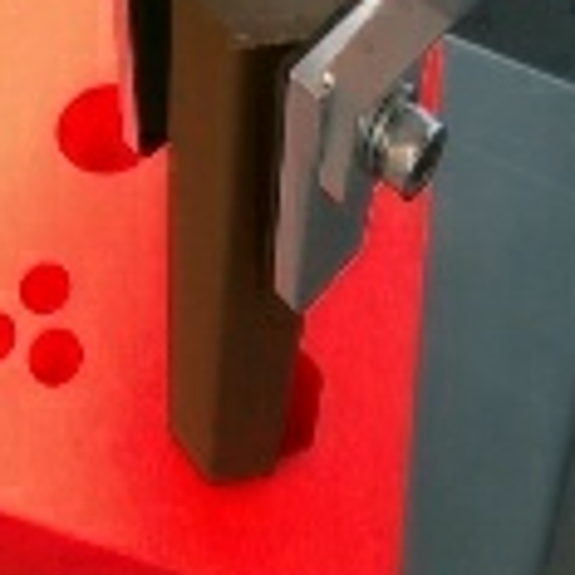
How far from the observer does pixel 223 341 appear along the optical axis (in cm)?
16.3

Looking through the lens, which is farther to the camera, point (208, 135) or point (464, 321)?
point (464, 321)

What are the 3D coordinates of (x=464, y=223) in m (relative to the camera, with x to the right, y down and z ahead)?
(0.071, -0.019, 0.324)

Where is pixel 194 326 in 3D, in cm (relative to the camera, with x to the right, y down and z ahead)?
(-2.1, 0.7, 16.9)

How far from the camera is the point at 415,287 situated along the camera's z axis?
0.235 metres

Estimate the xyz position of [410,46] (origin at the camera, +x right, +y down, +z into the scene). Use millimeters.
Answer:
(18, -27, 117)

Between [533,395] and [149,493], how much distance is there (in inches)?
6.00

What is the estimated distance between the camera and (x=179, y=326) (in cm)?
17.4

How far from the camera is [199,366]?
0.570 feet

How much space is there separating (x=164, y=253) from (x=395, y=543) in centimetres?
9.4

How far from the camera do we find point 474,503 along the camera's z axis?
0.843 ft

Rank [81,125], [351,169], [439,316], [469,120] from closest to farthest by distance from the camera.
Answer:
[351,169], [81,125], [439,316], [469,120]

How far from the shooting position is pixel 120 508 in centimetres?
18.7

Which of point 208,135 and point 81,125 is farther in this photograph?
point 81,125

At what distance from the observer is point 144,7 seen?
0.474ft

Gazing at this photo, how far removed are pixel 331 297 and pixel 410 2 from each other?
0.381 feet

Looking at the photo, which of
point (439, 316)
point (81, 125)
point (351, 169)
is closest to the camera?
point (351, 169)

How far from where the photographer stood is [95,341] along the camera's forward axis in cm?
21.3

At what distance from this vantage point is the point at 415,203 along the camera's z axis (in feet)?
0.830

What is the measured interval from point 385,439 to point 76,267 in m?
0.098

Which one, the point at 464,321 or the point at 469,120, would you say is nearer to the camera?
the point at 464,321

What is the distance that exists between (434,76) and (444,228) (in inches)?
2.04

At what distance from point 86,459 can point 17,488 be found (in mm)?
18
